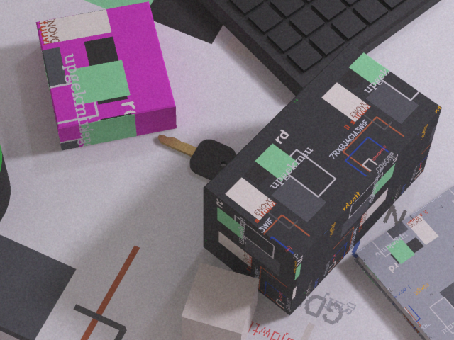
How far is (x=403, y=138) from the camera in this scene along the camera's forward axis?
753 mm

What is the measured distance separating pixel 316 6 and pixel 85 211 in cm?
20.2

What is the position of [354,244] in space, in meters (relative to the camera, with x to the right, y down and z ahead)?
(0.076, 0.044, 0.800)

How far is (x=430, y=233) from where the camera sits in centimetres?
79.7

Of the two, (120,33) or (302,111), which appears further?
(120,33)

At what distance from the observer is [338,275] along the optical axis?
0.794 meters

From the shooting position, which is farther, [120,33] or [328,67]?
[120,33]

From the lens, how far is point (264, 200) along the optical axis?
28.85 inches

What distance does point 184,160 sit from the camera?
32.72 inches

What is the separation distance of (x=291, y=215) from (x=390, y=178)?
0.244 feet

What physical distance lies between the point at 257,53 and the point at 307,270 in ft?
0.578

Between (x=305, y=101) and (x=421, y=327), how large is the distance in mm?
145

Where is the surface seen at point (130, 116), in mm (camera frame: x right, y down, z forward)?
(-59, -32, 817)

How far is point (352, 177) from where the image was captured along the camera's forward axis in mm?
740

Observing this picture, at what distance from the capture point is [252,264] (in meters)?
0.765

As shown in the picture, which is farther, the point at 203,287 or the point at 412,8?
the point at 412,8

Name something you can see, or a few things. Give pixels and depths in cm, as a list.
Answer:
- block (219,305): 74.6 cm
- key (202,154): 82.9 cm

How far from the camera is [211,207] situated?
748mm
